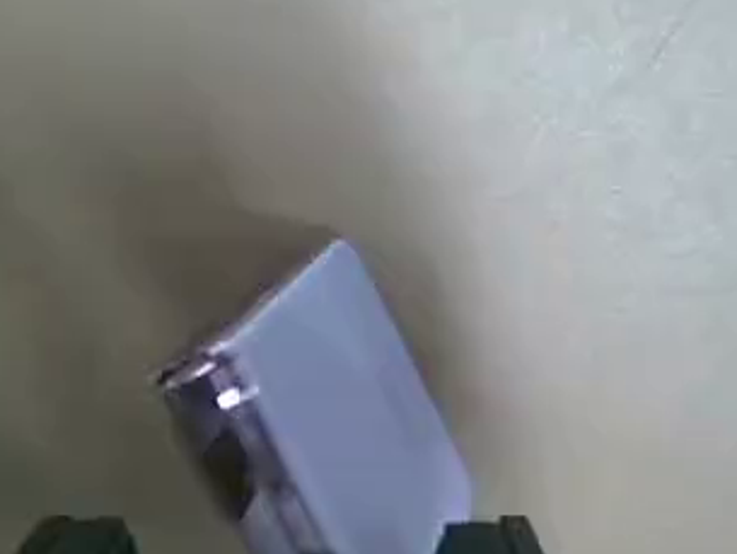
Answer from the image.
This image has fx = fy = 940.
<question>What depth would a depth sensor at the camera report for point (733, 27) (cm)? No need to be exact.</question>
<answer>Maybe 21 cm.</answer>
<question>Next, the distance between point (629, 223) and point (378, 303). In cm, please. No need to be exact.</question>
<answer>My estimate is 6 cm.</answer>
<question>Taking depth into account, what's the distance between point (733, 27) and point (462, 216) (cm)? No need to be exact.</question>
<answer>About 7 cm apart.</answer>
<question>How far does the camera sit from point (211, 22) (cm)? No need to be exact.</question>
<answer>Approximately 22 cm.</answer>
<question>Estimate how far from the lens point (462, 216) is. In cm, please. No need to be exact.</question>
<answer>Close to 22 cm.</answer>
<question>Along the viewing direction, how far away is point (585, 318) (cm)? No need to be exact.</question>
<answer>Estimated at 23 cm.</answer>
